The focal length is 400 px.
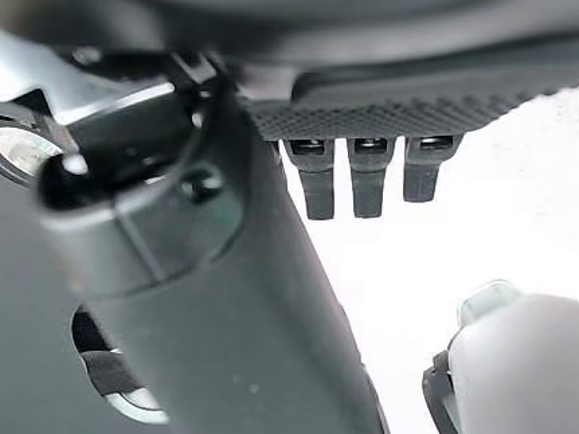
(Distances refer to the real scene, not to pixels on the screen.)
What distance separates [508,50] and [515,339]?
0.15 meters

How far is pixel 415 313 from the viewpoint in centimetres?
50.6

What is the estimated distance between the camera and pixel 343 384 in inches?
2.63

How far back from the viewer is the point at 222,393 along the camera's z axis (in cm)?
5.9

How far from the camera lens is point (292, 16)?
0.05m

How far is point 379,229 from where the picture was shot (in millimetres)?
551

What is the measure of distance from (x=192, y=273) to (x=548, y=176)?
1.722 feet

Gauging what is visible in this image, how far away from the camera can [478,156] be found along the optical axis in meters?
0.51

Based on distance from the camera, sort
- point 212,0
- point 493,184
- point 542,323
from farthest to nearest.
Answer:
point 493,184
point 542,323
point 212,0

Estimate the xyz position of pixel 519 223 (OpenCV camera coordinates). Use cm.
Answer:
(27.5, 0.7, 47.0)

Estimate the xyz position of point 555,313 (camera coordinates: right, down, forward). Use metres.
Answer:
(0.115, 0.041, 0.164)

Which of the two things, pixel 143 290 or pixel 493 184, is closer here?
pixel 143 290

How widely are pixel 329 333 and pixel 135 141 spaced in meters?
0.04

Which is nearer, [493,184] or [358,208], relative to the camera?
[358,208]

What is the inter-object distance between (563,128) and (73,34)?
55.2 cm

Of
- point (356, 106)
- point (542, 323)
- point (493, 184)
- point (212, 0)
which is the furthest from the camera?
point (493, 184)

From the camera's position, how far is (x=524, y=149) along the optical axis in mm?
486

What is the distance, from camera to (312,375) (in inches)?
2.47

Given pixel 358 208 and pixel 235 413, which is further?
pixel 358 208

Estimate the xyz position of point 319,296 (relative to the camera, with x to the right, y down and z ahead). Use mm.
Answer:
(5, 13, 65)

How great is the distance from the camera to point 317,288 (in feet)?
0.21

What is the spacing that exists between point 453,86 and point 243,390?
2.18 inches

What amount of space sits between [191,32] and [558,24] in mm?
44
